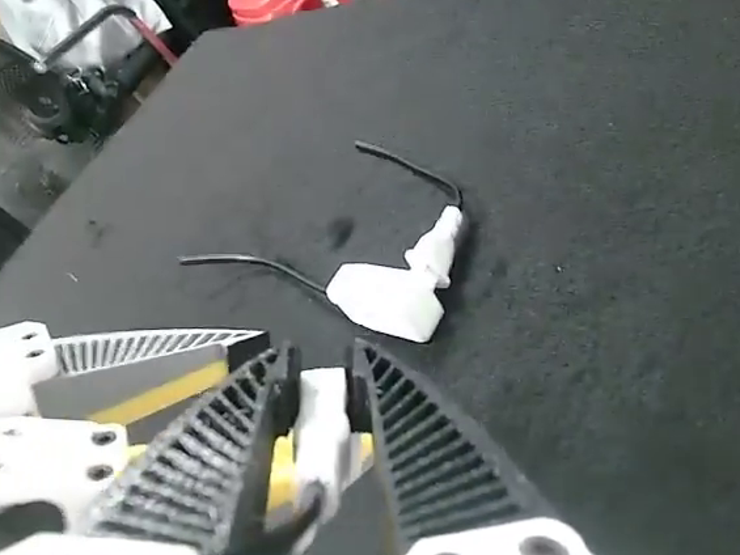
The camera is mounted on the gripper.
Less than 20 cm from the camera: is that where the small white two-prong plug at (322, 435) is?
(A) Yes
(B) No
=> A
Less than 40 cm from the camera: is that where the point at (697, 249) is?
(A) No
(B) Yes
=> B
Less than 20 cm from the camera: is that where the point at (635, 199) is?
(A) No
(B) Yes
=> A
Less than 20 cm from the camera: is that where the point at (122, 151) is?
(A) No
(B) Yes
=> A
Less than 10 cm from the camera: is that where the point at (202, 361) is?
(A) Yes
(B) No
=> B
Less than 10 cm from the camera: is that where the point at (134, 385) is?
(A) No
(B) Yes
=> A
